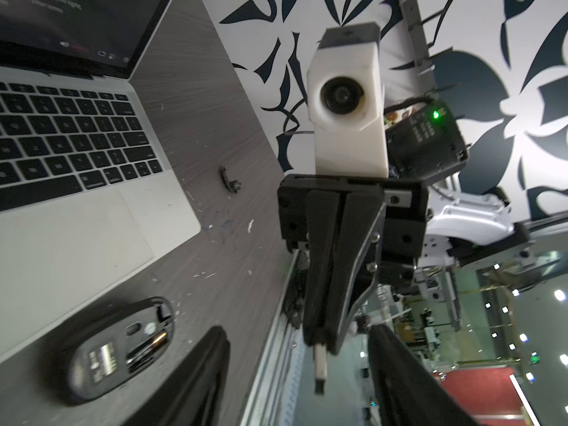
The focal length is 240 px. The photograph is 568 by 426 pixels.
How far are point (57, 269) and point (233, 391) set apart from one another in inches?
10.35

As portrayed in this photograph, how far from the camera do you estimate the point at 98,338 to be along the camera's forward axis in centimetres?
20.7

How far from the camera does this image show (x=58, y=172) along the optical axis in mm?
231

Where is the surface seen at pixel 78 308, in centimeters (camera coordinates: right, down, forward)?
(-17.9, 7.8, 22.0)

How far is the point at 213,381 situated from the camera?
84 millimetres

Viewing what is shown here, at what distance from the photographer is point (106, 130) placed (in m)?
0.28

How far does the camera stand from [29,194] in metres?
0.21

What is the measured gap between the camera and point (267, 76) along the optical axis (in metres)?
0.69

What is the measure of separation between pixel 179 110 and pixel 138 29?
0.14 meters

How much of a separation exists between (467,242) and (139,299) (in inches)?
19.65

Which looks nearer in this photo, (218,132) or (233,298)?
(233,298)

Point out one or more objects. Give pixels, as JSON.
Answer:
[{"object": "wireless mouse receiver", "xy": [320, 366]}]

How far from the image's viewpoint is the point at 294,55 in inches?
25.65

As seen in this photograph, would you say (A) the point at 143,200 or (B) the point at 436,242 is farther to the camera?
(B) the point at 436,242

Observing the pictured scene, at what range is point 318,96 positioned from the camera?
0.371ft

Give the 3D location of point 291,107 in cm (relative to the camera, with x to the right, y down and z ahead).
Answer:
(2.4, -30.2, 71.6)

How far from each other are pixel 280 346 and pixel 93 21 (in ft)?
1.69
